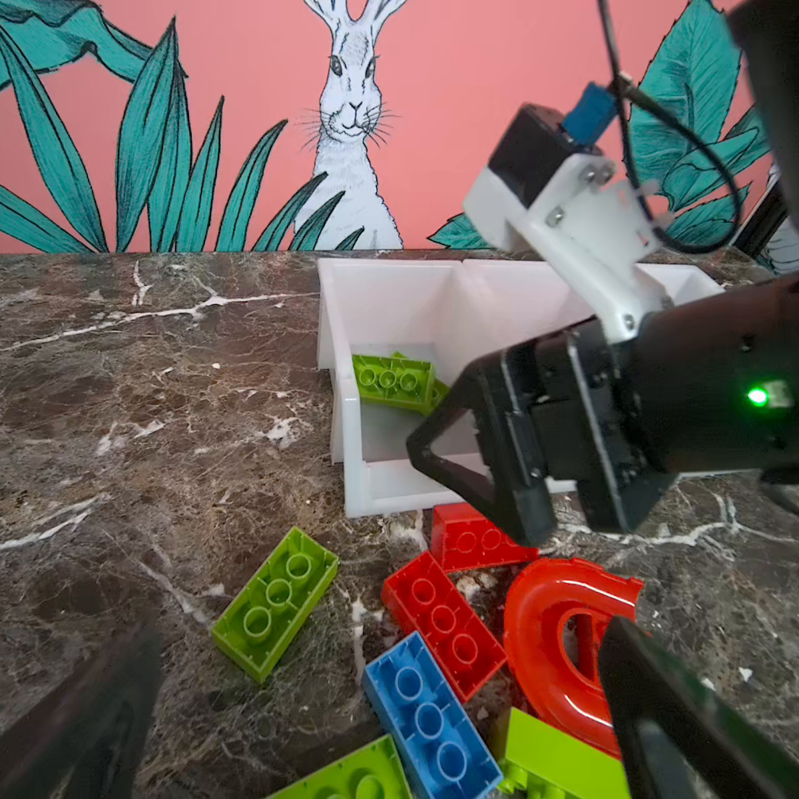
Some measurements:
Which way — right or left — should the gripper move to line up with the blue brick at column 451, row 770? Right
For the blue brick at column 451, row 770 to reach the lime green brick at column 256, row 628, which vertical direction in the image does it need to move? Up
Does the lime green brick at column 256, row 628 need moving right or left to be centred horizontally in the frame? Right
Would the fingertips end up beyond the blue brick at column 451, row 770 if the gripper moved forward exactly 2 centimetres? No
Assess: does a 5.4 centimetres forward motion of the gripper leave the fingertips short of the lime green brick at column 256, row 628? Yes
